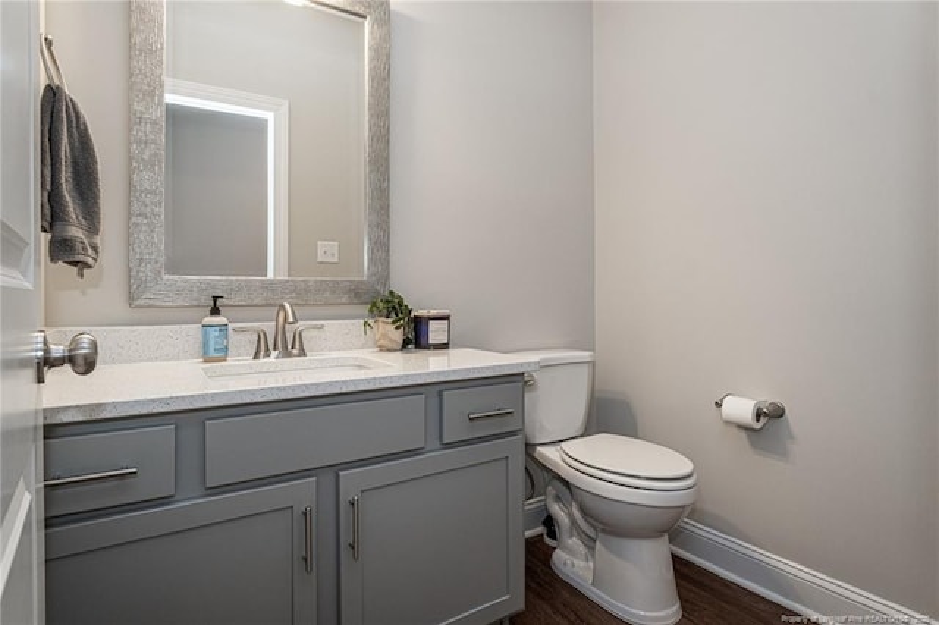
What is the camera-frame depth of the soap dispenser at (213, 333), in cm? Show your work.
Edges: (215, 295), (215, 362)
Actual size across the view ≈ 18.6 cm
Size in the image = 362 - 295 = 67 px
Focal length ≈ 500 px
Depth = focal length · actual size / size in the image = 500 · 18.6 / 67 = 138.8 cm
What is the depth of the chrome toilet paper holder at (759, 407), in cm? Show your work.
Edges: (714, 402), (785, 414)
Actual size across the view ≈ 23.7 cm
Size in the image = √((785 - 714)² + (414 - 402)²) = 72 px
Depth = focal length · actual size / size in the image = 500 · 23.7 / 72 = 164.6 cm
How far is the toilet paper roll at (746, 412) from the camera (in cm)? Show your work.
Edges: (719, 408), (767, 419)
Actual size across the view ≈ 16.4 cm
Size in the image = √((767 - 719)² + (419 - 408)²) = 49 px
Depth = focal length · actual size / size in the image = 500 · 16.4 / 49 = 167.3 cm
